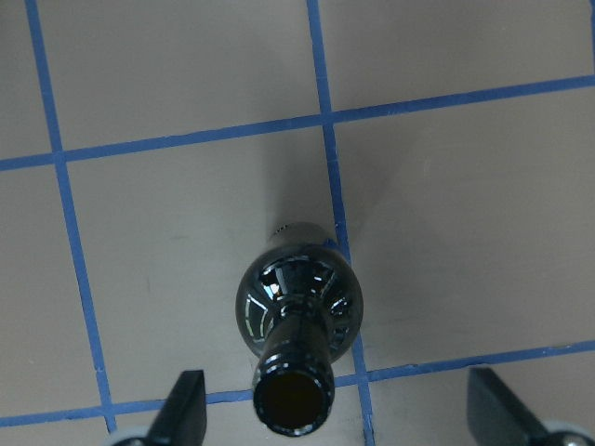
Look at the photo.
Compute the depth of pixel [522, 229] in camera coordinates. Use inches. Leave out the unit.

15

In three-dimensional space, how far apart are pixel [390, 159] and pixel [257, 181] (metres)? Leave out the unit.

0.12

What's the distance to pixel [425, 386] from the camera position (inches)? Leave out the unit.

16

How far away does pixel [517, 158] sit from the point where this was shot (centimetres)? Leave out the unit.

38

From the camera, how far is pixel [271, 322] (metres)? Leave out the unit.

0.21

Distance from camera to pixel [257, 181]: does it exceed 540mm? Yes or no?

no

